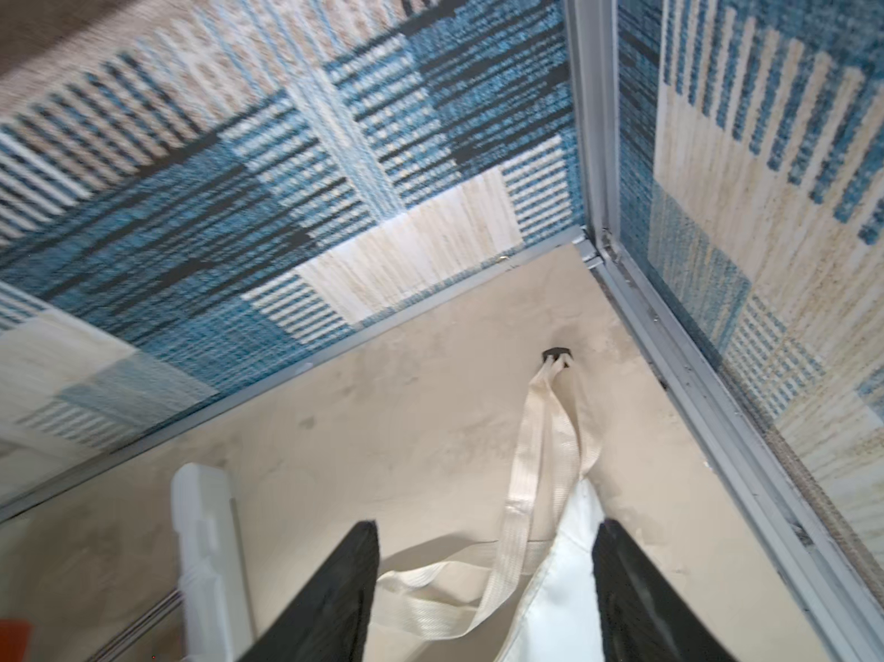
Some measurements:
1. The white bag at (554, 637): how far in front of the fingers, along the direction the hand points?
89 mm
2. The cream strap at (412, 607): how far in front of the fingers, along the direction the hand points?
129 mm
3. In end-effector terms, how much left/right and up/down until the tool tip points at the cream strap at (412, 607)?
Left: 66 mm / down: 255 mm
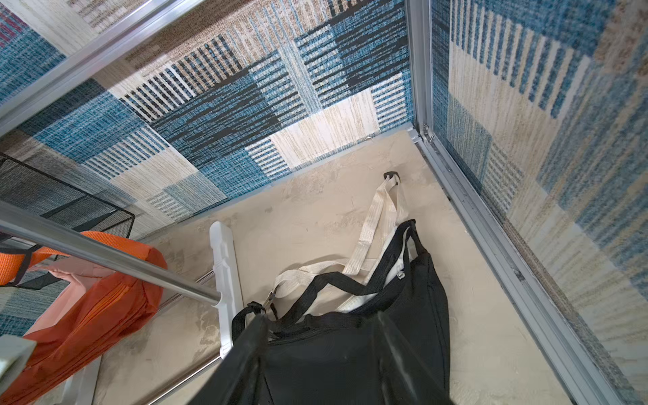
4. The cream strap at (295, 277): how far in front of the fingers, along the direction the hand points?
261 mm
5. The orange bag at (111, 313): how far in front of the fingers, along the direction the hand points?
153 mm
